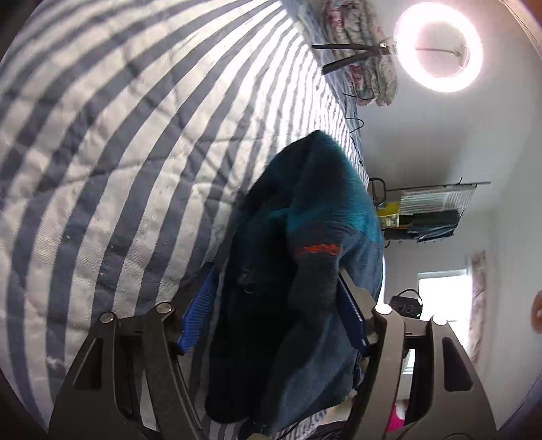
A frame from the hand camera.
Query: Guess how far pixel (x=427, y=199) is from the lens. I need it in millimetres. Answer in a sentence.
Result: The distance from the camera to pixel (x=427, y=199) is 1870 mm.
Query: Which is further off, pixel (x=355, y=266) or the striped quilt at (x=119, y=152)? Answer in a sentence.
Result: Between pixel (x=355, y=266) and the striped quilt at (x=119, y=152), the object deeper in the scene is pixel (x=355, y=266).
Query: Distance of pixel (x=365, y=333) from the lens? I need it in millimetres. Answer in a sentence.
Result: Pixel (x=365, y=333) sits 68 mm from the camera.
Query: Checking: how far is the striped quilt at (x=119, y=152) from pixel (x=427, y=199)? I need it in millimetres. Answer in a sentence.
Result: The 3D distance between the striped quilt at (x=119, y=152) and pixel (x=427, y=199) comes to 2571 mm.
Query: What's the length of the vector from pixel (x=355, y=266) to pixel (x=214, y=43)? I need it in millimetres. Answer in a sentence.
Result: Pixel (x=214, y=43) lies at a distance from pixel (x=355, y=266) of about 232 mm.
